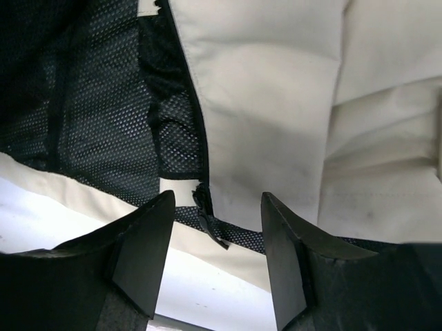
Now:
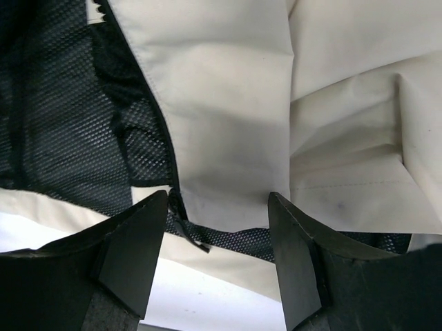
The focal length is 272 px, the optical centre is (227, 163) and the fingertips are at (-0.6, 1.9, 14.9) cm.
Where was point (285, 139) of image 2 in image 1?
[321, 144]
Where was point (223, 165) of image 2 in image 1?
[255, 165]
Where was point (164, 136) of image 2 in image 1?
[199, 131]
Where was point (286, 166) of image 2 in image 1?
[319, 171]
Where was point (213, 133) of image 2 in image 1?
[249, 132]
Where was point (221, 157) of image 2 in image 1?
[254, 156]
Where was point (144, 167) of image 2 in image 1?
[176, 160]
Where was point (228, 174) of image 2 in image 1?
[259, 174]
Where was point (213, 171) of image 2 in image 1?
[245, 170]
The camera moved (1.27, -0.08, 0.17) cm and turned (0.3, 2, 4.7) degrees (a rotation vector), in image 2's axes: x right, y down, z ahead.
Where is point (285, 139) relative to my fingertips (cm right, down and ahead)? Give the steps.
Match in image 1: (321, 144)
Lens distortion: small
Corrected for the turn = (321, 144) rotated by (-0.3, -2, -4.7) degrees = (309, 138)
Disparity in x = 309 - 285 = 24 px
Pixels from centre = 309 - 227 = 82 px
Depth = (focal length * move right - pixels from centre * move ahead) / disparity = (272 * 1.27 - 82 * 0.17) / 24 = (345.44 - 13.94) / 24 = 331.5 / 24 = 13.8 cm
Right of the camera = (x - centre x) * depth / focal length = (285 - 227) * 13.8 / 272 = 2.9 cm
Down from the camera = (y - centre y) * depth / focal length = (139 - 163) * 13.8 / 272 = -1.2 cm
Offset = (right, down, depth) - fingertips = (2.9, -1.2, 13.8) - (-0.6, 1.9, 14.9) = (3.5, -3.1, -1.1) cm
Between the fingers? no
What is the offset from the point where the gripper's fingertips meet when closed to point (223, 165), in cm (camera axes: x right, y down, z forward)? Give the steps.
Match in image 1: (255, 165)
Lens distortion: small
Corrected for the turn = (255, 165) rotated by (-0.3, -2, -4.7) degrees = (246, 165)
Disparity in x = 246 - 223 = 23 px
Pixels from centre = 246 - 227 = 19 px
Depth = (focal length * move right - pixels from centre * move ahead) / disparity = (272 * 1.27 - 19 * 0.17) / 23 = (345.44 - 3.23) / 23 = 342.21 / 23 = 14.9 cm
Right of the camera = (x - centre x) * depth / focal length = (223 - 227) * 14.9 / 272 = -0.2 cm
Down from the camera = (y - centre y) * depth / focal length = (165 - 163) * 14.9 / 272 = 0.1 cm
Offset = (right, down, depth) - fingertips = (-0.2, 0.1, 14.9) - (-0.6, 1.9, 14.9) = (0.4, -1.8, 0.0) cm
Between the fingers? maybe
